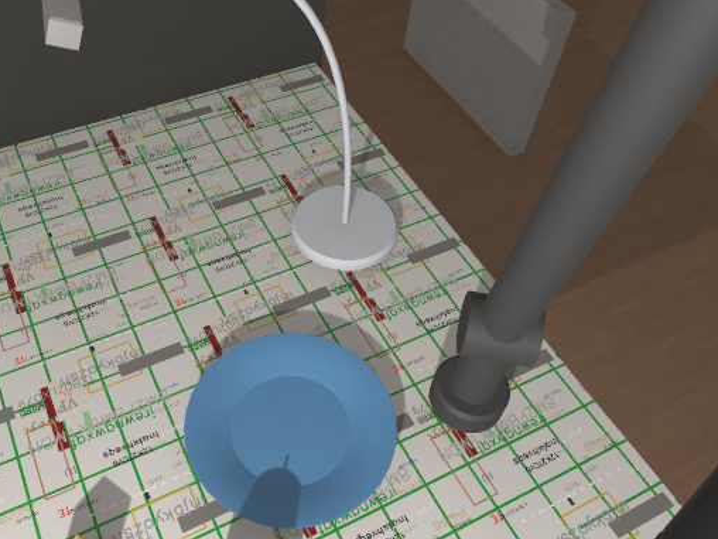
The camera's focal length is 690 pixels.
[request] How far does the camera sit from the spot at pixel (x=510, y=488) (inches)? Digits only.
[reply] 27.4
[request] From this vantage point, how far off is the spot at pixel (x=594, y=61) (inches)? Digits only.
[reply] 94.5
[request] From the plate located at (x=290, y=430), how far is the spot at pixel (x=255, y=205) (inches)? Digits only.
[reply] 12.8
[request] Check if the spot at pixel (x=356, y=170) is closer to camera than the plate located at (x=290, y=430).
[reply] No
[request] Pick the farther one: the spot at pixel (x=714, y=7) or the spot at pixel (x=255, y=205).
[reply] spot at pixel (x=255, y=205)
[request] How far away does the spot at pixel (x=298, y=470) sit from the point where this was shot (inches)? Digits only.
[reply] 26.7
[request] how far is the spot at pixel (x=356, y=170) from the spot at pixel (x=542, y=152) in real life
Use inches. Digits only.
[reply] 49.9
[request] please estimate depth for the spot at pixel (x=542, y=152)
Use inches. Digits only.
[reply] 82.3
